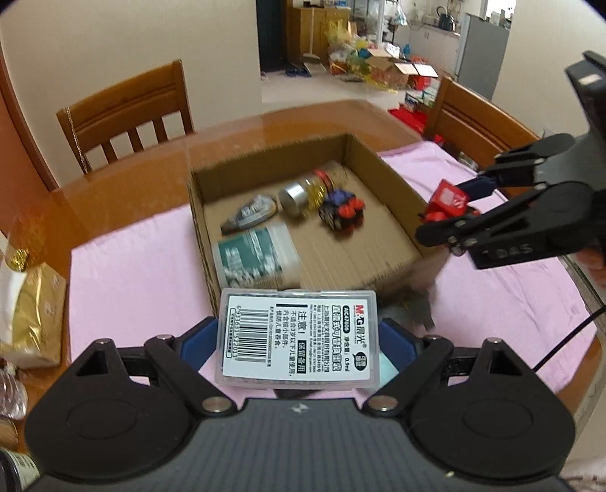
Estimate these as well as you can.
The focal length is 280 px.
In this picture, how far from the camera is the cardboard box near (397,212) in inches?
14.1 in
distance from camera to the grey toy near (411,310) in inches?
10.4 in
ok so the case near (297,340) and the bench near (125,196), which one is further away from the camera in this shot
the bench
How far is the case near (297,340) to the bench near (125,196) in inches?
17.6 in
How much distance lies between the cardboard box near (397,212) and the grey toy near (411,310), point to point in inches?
5.8 in
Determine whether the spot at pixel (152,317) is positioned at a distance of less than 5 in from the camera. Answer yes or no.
no
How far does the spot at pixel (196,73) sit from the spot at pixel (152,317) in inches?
76.5 in
